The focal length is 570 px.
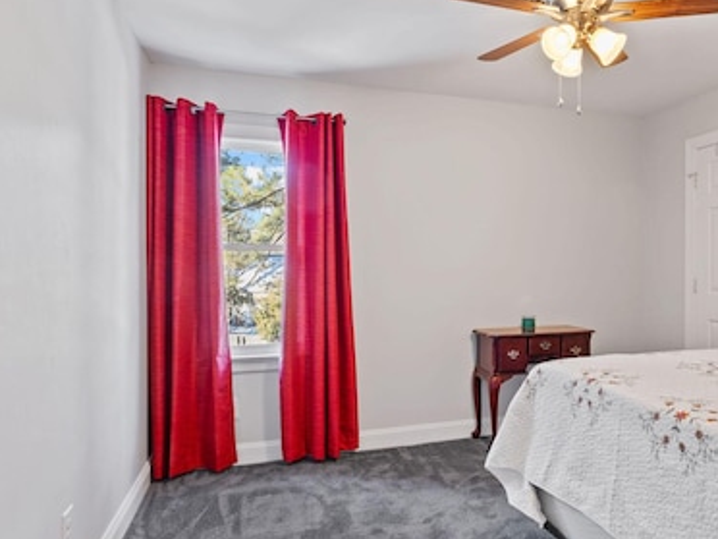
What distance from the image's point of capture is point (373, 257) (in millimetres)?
3742

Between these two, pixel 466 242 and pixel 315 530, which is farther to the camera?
pixel 466 242

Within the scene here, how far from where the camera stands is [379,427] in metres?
3.74

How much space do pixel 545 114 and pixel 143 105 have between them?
258 cm

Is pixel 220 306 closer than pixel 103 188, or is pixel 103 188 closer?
pixel 103 188

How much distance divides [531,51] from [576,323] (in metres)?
2.00

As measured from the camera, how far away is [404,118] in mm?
3796

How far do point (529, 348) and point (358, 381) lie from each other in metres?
1.12

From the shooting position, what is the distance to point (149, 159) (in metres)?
3.40

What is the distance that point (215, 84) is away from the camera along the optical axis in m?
3.60

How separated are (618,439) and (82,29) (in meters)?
2.26

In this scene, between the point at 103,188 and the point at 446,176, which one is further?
the point at 446,176

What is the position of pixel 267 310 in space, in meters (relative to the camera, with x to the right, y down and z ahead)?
(-0.55, 0.26, 3.81)

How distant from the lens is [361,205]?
147 inches

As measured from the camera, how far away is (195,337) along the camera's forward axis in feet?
11.3

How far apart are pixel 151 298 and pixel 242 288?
58 cm

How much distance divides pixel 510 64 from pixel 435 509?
2.42 meters

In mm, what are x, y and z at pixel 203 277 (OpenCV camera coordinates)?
(-852, 47, 3461)

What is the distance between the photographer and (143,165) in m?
3.37

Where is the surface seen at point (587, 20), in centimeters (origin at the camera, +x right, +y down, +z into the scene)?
(82, -89, 194)

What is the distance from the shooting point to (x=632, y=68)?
3135 mm
